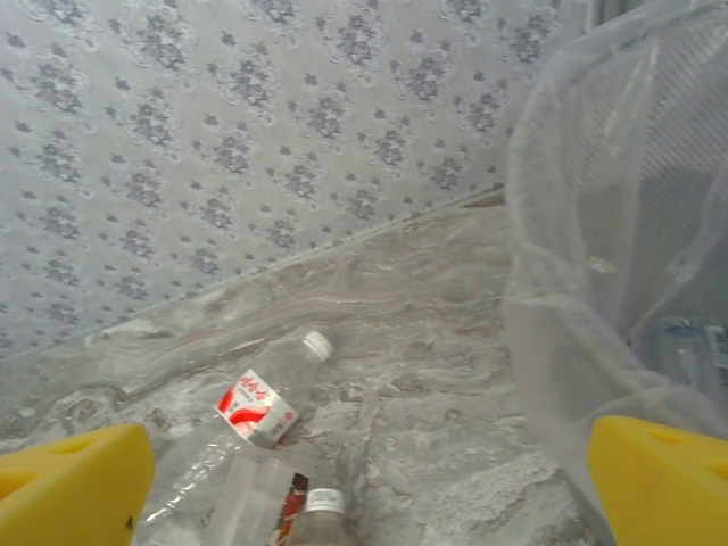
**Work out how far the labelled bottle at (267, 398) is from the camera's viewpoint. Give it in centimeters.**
40.9

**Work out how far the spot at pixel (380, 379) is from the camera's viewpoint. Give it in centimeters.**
45.1

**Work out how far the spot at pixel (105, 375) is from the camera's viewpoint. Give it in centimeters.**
57.8

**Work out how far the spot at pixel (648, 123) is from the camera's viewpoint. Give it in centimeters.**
23.0

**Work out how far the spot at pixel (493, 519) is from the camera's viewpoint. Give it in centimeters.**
34.2

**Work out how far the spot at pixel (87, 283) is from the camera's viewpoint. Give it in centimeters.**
60.6

